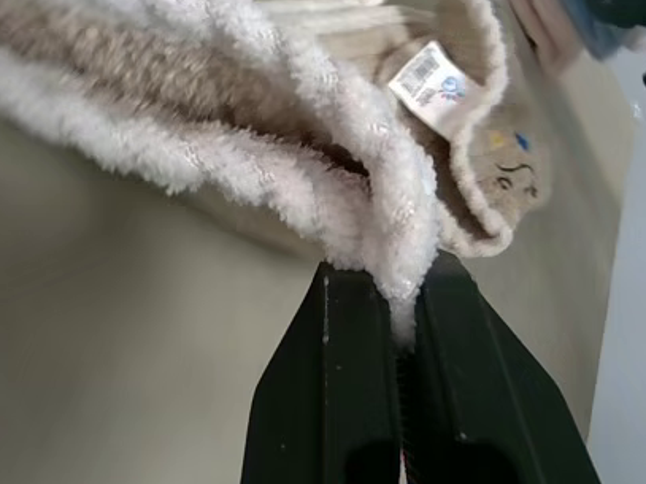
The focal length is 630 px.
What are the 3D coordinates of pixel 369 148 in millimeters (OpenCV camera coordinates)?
(6, -12, 80)

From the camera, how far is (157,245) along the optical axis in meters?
0.16

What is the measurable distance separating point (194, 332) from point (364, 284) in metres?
0.10

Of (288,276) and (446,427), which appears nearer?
(446,427)

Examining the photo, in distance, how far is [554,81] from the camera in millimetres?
486

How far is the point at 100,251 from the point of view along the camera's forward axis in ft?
0.48

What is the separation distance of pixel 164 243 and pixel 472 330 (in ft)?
0.35

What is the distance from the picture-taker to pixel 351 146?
3.22 inches

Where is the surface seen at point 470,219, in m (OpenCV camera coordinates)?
(0.060, -0.009, 0.254)

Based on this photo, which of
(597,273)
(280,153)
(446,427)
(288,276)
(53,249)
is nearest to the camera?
(446,427)

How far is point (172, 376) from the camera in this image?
6.03 inches

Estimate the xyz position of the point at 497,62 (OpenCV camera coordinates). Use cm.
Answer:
(7.0, -7.2, 24.7)

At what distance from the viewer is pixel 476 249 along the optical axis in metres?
0.25

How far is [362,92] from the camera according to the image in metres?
0.08

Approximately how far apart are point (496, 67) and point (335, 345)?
20.8 cm

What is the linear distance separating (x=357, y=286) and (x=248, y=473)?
25 mm

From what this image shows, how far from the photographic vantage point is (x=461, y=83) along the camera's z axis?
0.25 m

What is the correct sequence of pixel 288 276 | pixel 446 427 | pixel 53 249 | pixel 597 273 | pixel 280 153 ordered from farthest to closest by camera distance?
1. pixel 597 273
2. pixel 288 276
3. pixel 53 249
4. pixel 280 153
5. pixel 446 427

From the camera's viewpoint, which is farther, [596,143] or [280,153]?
[596,143]

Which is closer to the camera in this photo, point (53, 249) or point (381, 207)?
point (381, 207)

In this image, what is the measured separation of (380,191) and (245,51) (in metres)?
0.03

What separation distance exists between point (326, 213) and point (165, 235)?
89mm

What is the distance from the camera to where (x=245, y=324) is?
0.18 m
